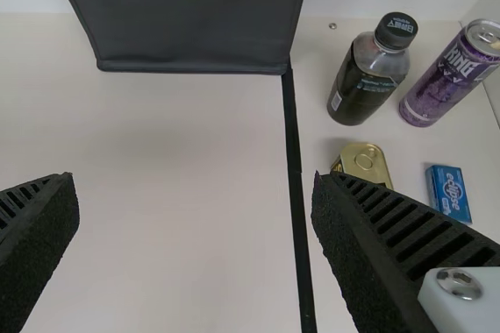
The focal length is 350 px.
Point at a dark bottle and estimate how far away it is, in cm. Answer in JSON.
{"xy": [369, 69], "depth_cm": 39.9}
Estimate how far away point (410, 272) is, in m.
0.071
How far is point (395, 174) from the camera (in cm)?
47.4
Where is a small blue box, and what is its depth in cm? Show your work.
Position in the image: (448, 193)
Edges: (430, 199), (465, 191)
Span in pixels = sqrt((465 - 430)^2 + (199 - 191)^2) = 36 px
Actual span: about 4.4 cm
Depth = focal length * actual span / span in pixels = 350 * 4.4 / 36 = 42.8 cm
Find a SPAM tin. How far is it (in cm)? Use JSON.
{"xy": [364, 163], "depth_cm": 43.0}
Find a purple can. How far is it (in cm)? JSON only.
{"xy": [452, 73], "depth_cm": 40.4}
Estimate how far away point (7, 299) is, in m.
0.073
